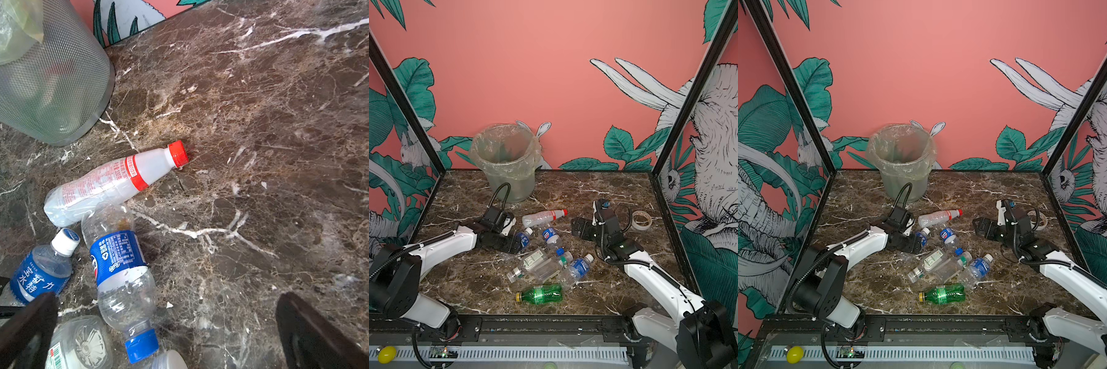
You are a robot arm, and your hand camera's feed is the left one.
Work out how far left or right the blue-capped bottle @ (122, 264) is from the claw.
4.2cm to the left
Forward distance along the tool axis, fingertips to the red-capped bottle @ (112, 179)?
19.0cm
The red-capped bottle @ (112, 179), left of the hand or right of it?
left
How far must the end effector move forward until its tips are level with the blue-capped bottle @ (122, 264)?
10.7cm
